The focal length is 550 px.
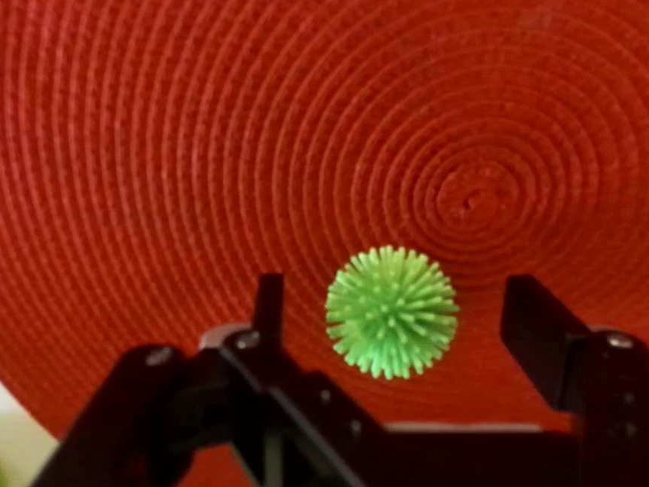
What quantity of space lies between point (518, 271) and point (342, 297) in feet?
0.20

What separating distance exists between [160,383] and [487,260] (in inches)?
4.54

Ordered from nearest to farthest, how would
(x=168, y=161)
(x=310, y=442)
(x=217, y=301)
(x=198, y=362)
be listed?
(x=310, y=442)
(x=198, y=362)
(x=168, y=161)
(x=217, y=301)

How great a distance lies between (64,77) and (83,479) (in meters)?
0.12

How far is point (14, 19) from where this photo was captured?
151 millimetres

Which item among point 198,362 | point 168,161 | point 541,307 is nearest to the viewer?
point 198,362

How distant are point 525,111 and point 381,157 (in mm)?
42

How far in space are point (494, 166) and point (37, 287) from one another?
15.9 centimetres

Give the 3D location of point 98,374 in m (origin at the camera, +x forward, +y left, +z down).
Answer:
(0.205, 0.086, 0.050)

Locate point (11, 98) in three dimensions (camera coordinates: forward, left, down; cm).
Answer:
(16.1, 9.4, -4.4)

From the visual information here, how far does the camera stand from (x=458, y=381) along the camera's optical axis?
0.665ft

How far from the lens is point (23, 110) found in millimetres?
161

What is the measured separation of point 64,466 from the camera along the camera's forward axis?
0.08 metres

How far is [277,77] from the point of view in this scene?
15.7 centimetres

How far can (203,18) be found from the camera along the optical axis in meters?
0.15

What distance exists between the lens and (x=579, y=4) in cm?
14.7

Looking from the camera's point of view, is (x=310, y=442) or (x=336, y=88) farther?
(x=336, y=88)

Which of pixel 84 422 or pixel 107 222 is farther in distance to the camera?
pixel 107 222

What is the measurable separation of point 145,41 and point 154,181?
4.2 cm

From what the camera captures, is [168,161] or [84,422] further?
[168,161]

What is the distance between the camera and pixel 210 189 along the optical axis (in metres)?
0.17

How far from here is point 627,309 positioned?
188mm

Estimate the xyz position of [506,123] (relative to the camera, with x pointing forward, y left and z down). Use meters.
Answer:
(0.161, -0.052, -0.035)
